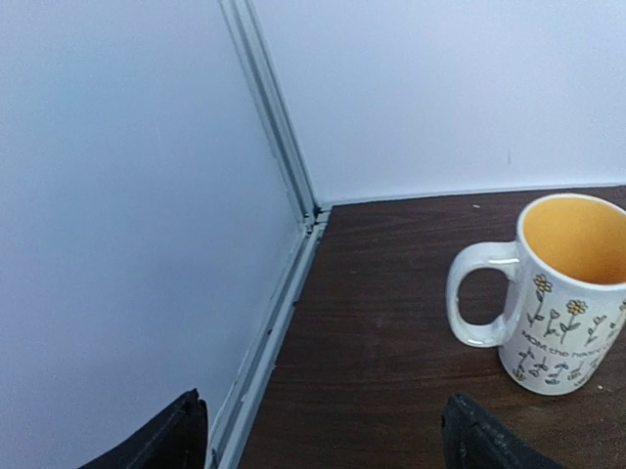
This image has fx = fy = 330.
> How far is the flower-patterned mug at (x=559, y=324) from my fingertips?
1. 10.7 in 2. 5.4 in
2. 5.4 in
